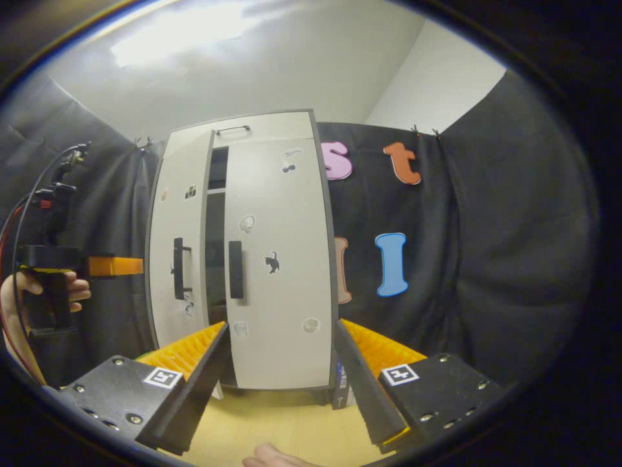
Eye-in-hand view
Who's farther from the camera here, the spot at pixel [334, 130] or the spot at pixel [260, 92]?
The spot at pixel [260, 92].
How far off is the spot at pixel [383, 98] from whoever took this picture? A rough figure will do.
Roughly 164 cm.
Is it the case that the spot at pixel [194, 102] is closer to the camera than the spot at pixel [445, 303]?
No.
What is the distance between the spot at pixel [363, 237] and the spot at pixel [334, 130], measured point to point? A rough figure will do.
Roughly 64 cm.
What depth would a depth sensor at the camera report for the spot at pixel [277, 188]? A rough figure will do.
Roughly 54 cm.
